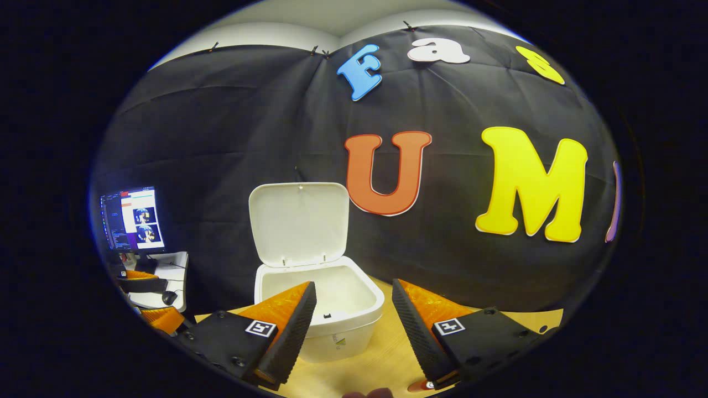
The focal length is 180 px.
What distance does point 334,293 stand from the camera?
0.41m

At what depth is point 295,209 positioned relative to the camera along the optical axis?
325 mm

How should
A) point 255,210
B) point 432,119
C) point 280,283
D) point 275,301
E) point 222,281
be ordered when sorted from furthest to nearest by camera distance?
point 222,281
point 432,119
point 280,283
point 255,210
point 275,301

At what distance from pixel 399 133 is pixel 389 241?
1.305 feet

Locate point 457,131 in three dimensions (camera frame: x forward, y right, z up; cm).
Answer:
(38.1, 27.4, 22.2)

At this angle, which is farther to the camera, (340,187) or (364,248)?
(364,248)

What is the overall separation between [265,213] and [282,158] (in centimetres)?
61.1

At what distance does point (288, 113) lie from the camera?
78.9 centimetres

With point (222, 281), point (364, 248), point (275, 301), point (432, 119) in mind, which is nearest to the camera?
point (275, 301)

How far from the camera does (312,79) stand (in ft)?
2.52

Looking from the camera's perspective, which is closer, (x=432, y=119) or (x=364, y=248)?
(x=432, y=119)

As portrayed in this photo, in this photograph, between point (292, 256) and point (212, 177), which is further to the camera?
point (212, 177)

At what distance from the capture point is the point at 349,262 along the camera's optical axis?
38.7cm

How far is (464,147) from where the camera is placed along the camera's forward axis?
0.38 metres

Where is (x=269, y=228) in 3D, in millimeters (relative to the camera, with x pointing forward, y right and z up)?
(309, -165, -52)

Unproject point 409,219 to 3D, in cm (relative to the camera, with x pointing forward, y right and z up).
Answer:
(50.8, 16.2, -5.1)

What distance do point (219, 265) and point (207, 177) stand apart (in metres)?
0.56

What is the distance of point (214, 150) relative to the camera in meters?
0.69

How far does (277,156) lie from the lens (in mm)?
788

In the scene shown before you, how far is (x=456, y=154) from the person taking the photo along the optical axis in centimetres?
39.3

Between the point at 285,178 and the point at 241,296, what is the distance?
889 mm

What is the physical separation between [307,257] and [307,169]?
589 mm

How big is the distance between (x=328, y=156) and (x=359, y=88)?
36.1 cm
